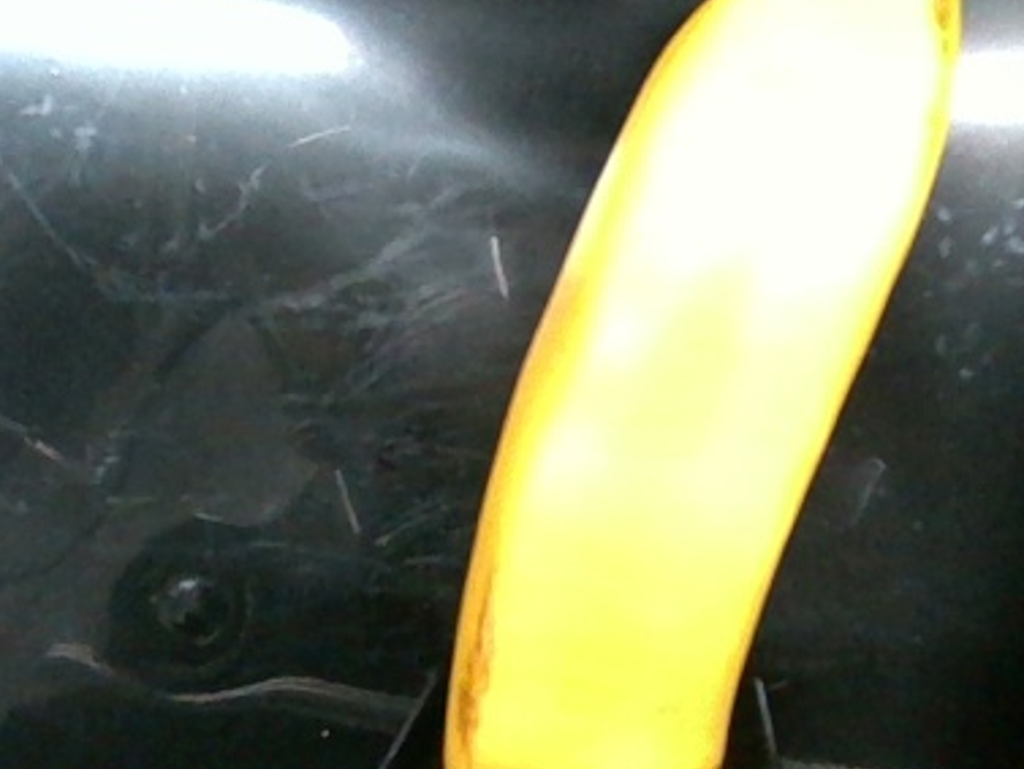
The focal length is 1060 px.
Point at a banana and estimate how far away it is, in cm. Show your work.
Position in the image: (707, 430)
Edges: (512, 403), (807, 489)
Size in pixels = √((807 - 512)² + (489 - 403)²) = 307 px
True size ≈ 3.4 cm
Depth = focal length × true size / size in pixels = 1060 × 3.4 / 307 = 11.7 cm
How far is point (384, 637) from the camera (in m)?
0.160
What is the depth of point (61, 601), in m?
0.160
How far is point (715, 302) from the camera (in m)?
0.110
